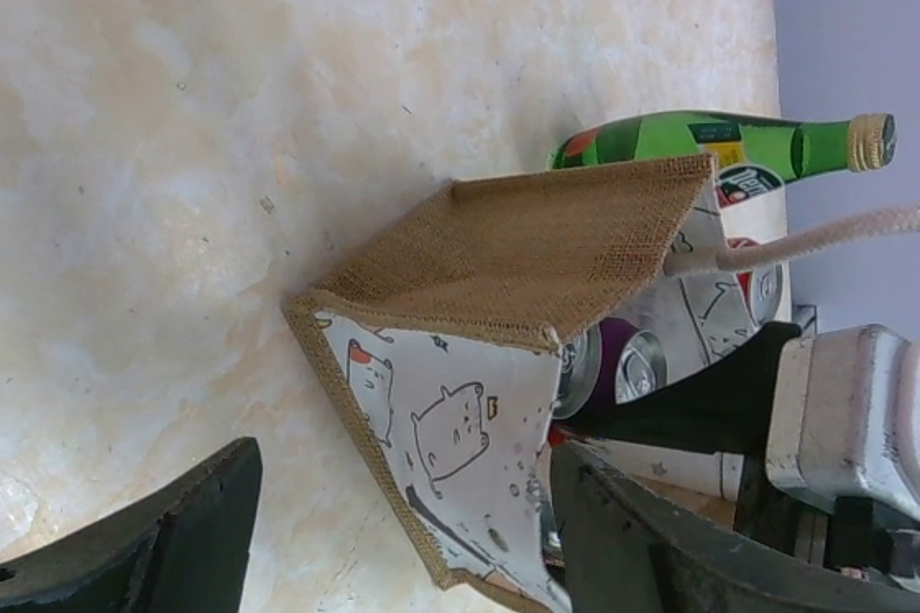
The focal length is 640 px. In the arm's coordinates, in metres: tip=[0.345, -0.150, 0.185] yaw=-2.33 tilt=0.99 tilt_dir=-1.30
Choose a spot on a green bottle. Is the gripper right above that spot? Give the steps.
Green bottle: at (764, 153)
Where the gripper would land: (170, 397)
Error right in the picture ≈ 0.285 m
Error up in the picture ≈ 0.127 m
Picture right, in the arm's axes = (cos(yaw), sin(yaw)) = (cos(-2.33), sin(-2.33)) = (-0.688, -0.725)
Picture up, in the arm's axes = (-sin(yaw), cos(yaw)) = (0.725, -0.688)
Move = error right · picture right + error up · picture up = 0.285 · (-0.688, -0.725) + 0.127 · (0.725, -0.688) = (-0.104, -0.294) m
Target = tip + move = (0.345, -0.150) + (-0.104, -0.294) = (0.241, -0.444) m
Distance to move = √((-0.104)² + (-0.294)²) = 0.312 m
Lined up (within 0.02 m)? 0.312 ≥ 0.02, so no
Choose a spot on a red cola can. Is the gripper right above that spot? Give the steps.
Red cola can: at (764, 283)
Where the gripper would land: (170, 397)
Error right in the picture ≈ 0.355 m
Error up in the picture ≈ 0.061 m
Picture right, in the arm's axes = (cos(yaw), sin(yaw)) = (cos(-2.33), sin(-2.33)) = (-0.688, -0.725)
Picture up, in the arm's axes = (-sin(yaw), cos(yaw)) = (0.725, -0.688)
Move = error right · picture right + error up · picture up = 0.355 · (-0.688, -0.725) + 0.061 · (0.725, -0.688) = (-0.200, -0.299) m
Target = tip + move = (0.345, -0.150) + (-0.200, -0.299) = (0.145, -0.449) m
Distance to move = √((-0.200)² + (-0.299)²) = 0.360 m
Lined up (within 0.02 m)? 0.360 ≥ 0.02, so no
